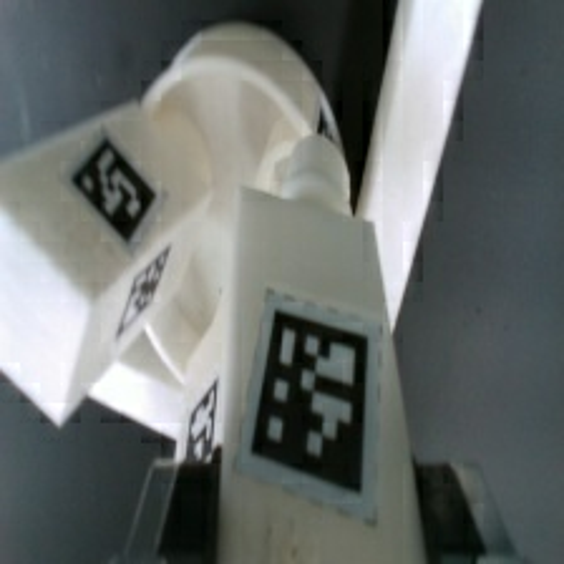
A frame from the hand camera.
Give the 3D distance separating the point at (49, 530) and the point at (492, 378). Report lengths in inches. approx. 12.2 inches
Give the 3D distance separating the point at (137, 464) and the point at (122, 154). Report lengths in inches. approx. 6.9 inches
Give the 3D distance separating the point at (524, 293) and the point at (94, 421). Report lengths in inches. approx. 9.8 inches
